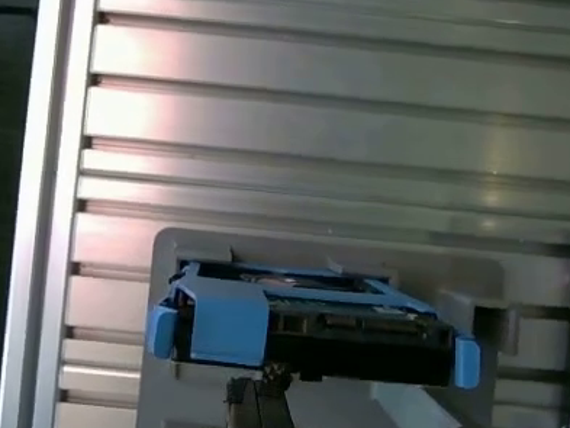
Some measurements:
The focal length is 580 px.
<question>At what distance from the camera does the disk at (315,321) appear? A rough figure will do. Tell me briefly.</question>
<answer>The disk at (315,321) is at a depth of 21 cm.</answer>
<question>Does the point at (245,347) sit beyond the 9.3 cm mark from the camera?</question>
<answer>yes</answer>
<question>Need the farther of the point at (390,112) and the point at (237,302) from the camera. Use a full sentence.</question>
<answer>Seen from the camera, of the point at (390,112) and the point at (237,302) the further one is the point at (390,112).</answer>
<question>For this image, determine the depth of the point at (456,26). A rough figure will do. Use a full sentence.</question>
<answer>In this image, the depth of the point at (456,26) is roughly 37 cm.</answer>
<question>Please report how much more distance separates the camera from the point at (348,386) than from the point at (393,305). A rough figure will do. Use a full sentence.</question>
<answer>Taking the point at (393,305) as the reference, the point at (348,386) is farther away by 12 cm.</answer>
